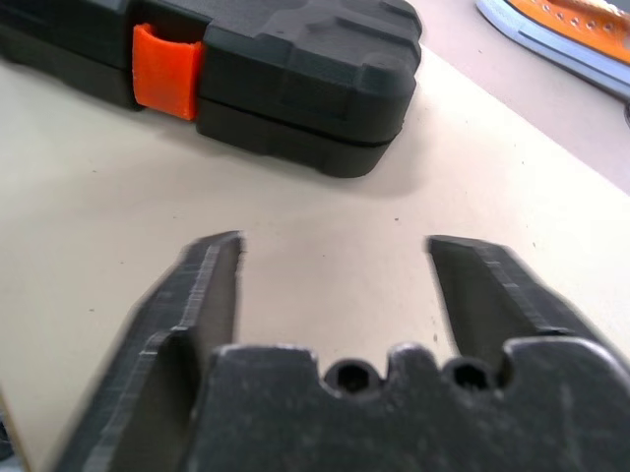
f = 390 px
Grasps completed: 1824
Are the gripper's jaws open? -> Yes, the gripper's jaws are open.
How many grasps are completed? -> 1824 grasps have been completed.
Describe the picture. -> An open dark gripper points across a pale, speckled surface toward a black plastic case with an orange latch, with part of an orange and light blue object at the top right.
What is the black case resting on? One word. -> Table
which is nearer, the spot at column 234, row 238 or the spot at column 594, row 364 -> the spot at column 594, row 364
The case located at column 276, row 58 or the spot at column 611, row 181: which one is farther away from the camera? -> the spot at column 611, row 181
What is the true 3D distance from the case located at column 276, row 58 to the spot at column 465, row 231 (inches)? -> 5.3 in
